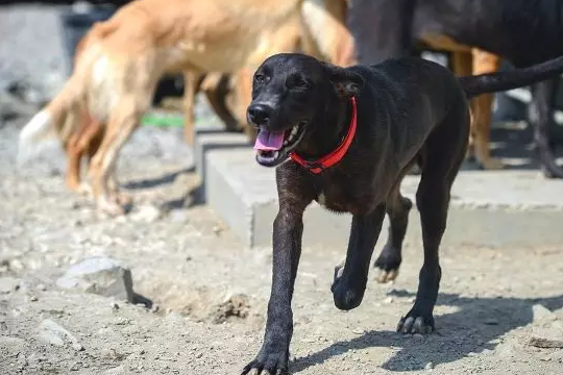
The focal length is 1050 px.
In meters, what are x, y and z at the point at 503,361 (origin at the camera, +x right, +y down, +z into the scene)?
(0.93, 0.73, 4.39)

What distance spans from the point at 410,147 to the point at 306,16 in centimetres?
386

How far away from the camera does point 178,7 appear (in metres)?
7.81

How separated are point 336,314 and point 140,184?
4.07m

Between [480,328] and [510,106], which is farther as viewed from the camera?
[510,106]

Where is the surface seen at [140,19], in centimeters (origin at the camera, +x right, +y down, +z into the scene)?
(-103, -123, 769)

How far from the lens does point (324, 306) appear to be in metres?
5.17

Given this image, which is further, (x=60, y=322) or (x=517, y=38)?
(x=517, y=38)

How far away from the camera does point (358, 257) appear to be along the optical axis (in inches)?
170

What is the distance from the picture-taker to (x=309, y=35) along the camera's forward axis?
8131 mm

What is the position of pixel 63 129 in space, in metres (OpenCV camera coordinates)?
(-1.66, -0.44, 8.01)

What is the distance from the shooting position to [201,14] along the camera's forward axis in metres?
7.85

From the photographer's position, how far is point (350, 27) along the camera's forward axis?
7.29 m

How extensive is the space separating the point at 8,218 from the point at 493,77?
3773 mm

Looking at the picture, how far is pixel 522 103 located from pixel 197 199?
3.59m

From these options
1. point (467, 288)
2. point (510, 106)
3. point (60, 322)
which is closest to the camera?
point (60, 322)

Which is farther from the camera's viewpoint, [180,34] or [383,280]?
[180,34]

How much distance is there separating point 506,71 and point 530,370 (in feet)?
5.05

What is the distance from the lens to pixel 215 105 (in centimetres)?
961

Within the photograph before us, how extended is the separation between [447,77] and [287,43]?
3338 mm

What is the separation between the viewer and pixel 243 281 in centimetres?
570

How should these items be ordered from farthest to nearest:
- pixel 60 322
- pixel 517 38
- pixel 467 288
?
pixel 517 38, pixel 467 288, pixel 60 322

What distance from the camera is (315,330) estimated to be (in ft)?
15.5
